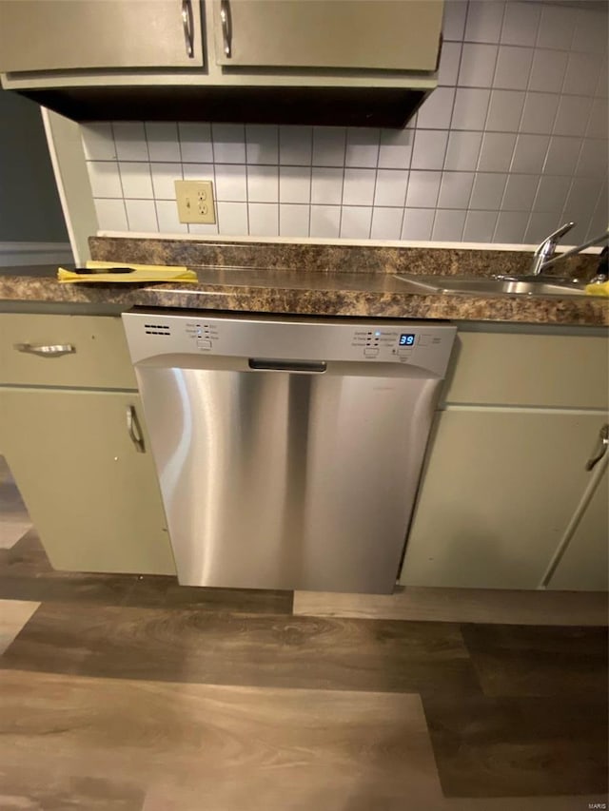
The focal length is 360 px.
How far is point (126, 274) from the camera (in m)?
0.74
